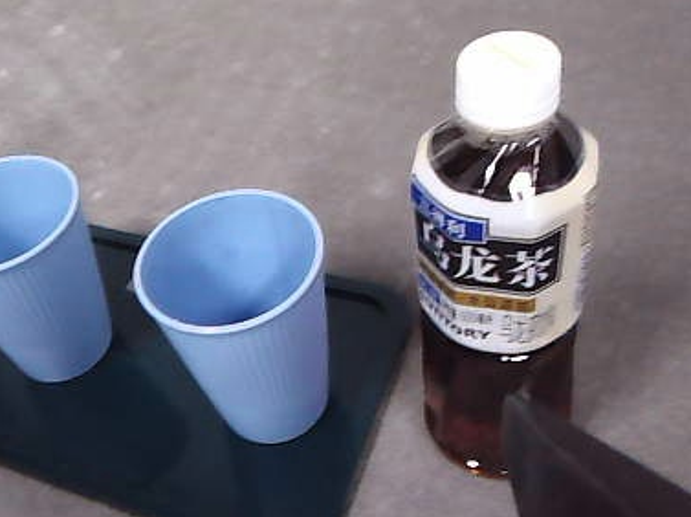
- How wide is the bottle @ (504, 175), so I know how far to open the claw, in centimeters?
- 5.6 centimeters.
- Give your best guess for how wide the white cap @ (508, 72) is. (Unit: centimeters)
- 3.0 centimeters.
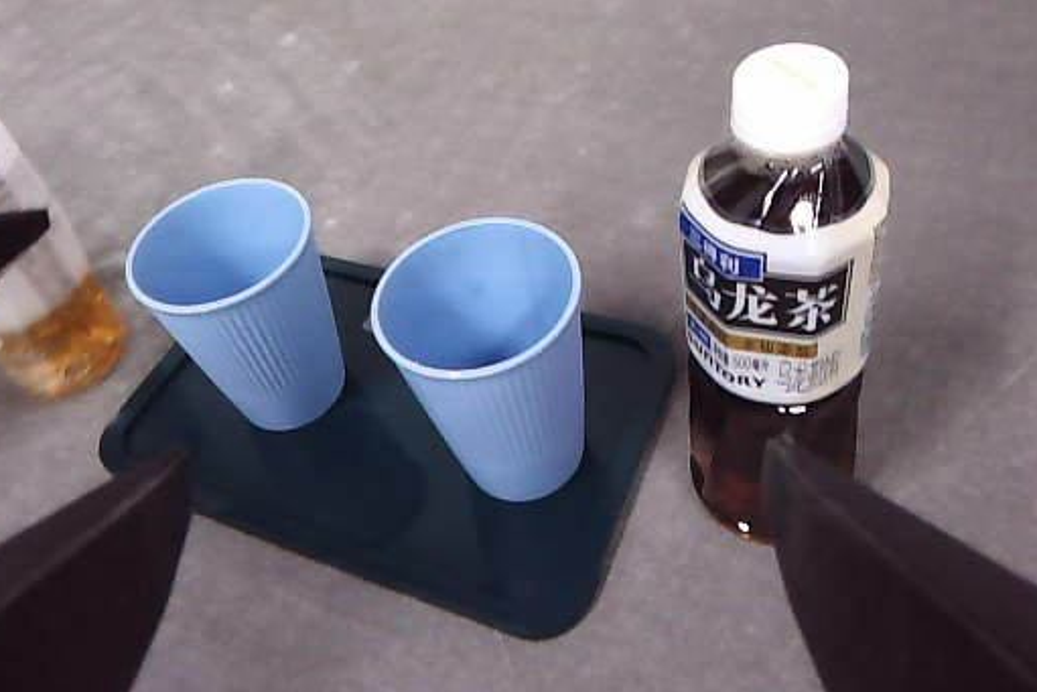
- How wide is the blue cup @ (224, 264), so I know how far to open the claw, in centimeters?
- 7.4 centimeters.
